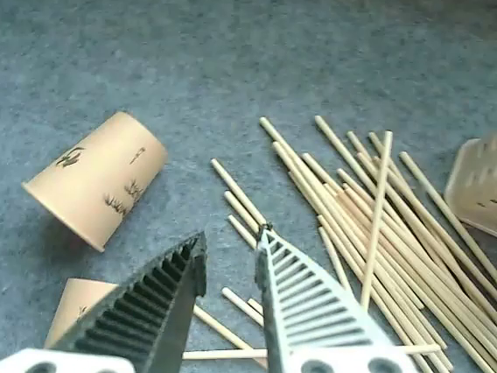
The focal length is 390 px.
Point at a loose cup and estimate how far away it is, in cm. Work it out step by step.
Location: (98, 178)
Edges: (60, 220), (142, 124)
Span in pixels = √((142 - 60)² + (220 - 124)²) = 126 px
True span ≈ 8.5 cm
Distance from the camera = focal length · true span / span in pixels = 390 · 8.5 / 126 = 26.3 cm
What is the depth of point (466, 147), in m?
0.33
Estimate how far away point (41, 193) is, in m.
0.25
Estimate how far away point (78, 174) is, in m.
0.26
